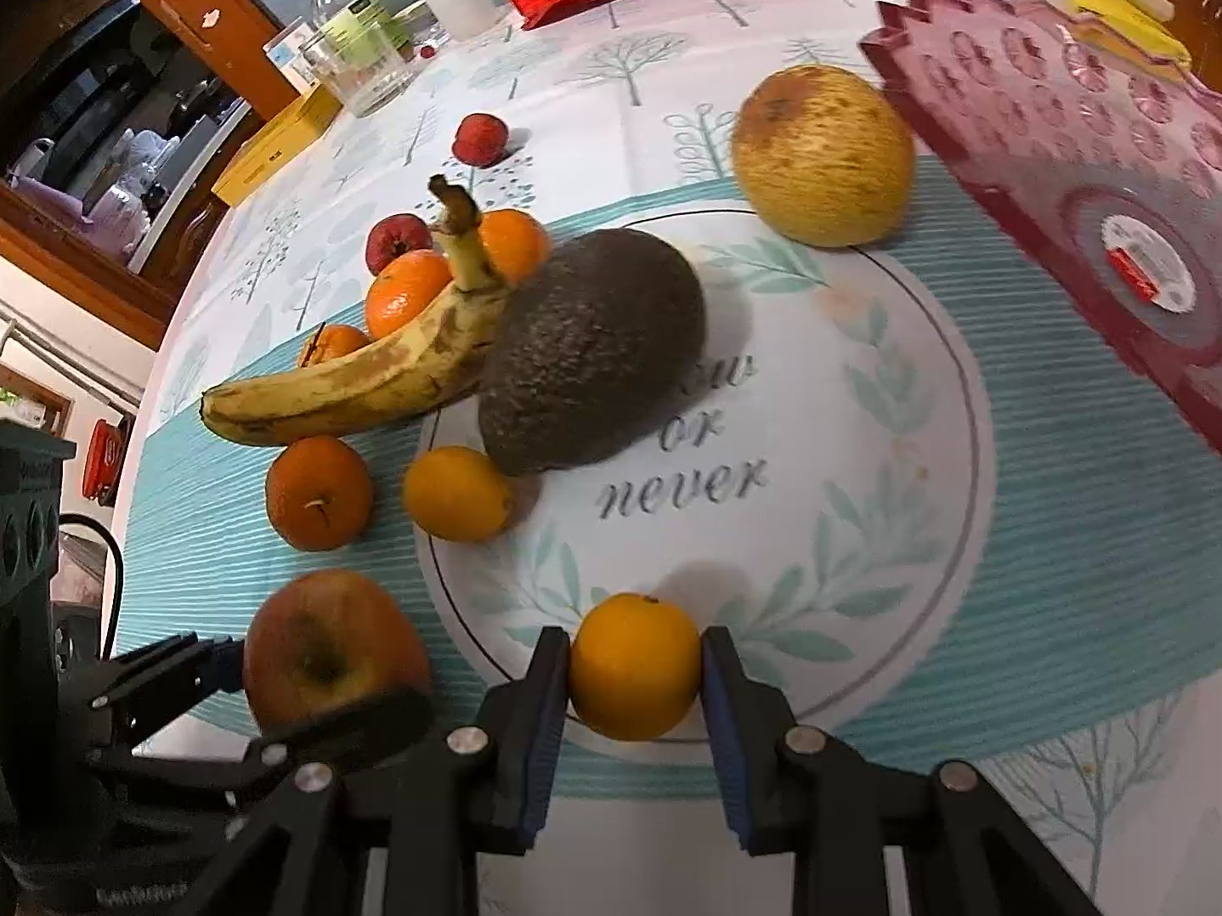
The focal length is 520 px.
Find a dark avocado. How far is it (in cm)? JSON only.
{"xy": [600, 336], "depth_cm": 12.9}
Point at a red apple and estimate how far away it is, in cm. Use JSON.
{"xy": [331, 640], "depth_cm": 12.6}
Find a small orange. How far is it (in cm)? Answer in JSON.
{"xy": [402, 291], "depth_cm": 18.0}
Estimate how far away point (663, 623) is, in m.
0.109
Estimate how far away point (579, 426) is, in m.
0.140
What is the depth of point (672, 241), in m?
0.186
